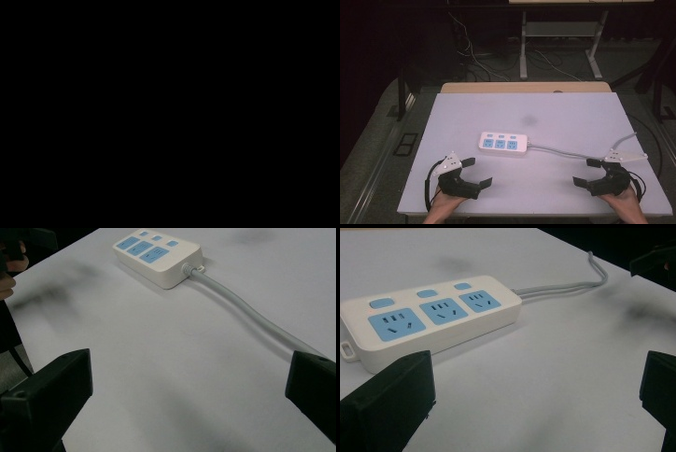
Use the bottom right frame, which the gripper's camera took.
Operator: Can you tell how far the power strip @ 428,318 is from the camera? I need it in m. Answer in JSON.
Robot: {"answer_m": 0.190}
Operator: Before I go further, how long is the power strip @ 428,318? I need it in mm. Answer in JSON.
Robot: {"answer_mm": 160}
